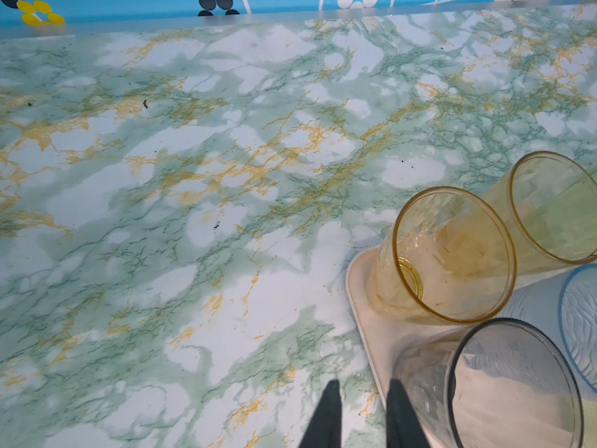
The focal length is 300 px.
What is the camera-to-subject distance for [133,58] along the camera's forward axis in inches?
15.55

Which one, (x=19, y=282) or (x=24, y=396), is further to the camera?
(x=19, y=282)

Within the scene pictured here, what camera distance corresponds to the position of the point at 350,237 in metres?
0.328

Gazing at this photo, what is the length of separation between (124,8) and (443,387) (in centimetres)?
51.8

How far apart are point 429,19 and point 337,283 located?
418mm

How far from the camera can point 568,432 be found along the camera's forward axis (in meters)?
0.148

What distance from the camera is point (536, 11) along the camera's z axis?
1.551 ft

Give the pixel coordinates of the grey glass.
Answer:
[515,411]

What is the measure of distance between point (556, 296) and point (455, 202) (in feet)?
0.283

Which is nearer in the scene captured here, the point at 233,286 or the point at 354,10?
the point at 233,286

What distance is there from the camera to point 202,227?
1.080 ft

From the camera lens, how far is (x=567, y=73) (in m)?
0.424

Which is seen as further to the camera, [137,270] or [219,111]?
[219,111]

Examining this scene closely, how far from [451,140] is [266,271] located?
0.282 m

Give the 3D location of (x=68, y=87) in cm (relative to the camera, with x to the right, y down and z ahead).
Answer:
(-23.7, -13.6, 37.8)

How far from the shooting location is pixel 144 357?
29.0cm

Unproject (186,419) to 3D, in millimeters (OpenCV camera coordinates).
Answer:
(-89, 151, 274)

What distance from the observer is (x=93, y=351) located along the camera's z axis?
29.2 cm
